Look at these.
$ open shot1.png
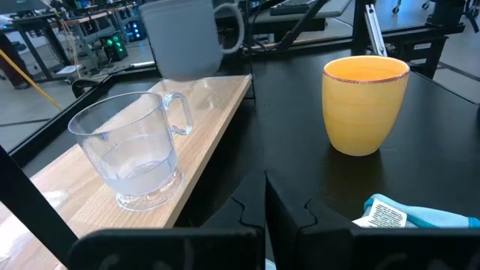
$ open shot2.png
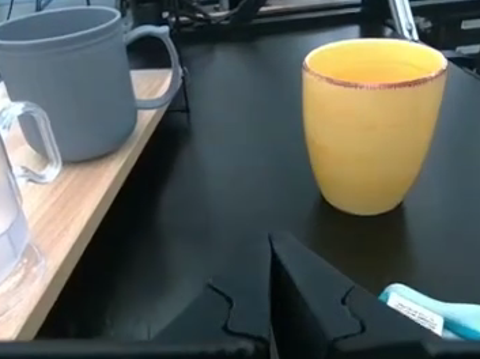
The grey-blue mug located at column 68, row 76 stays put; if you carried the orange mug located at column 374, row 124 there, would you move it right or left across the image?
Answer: left
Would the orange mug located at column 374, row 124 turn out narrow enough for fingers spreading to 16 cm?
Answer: Yes.
